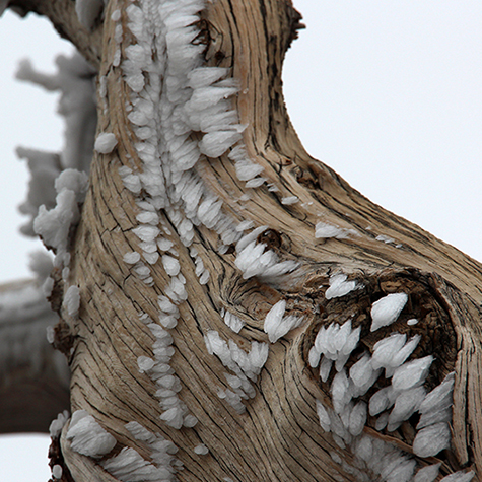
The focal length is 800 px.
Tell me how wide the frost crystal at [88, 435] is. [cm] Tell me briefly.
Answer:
About 1.6 centimetres, judging by the image.
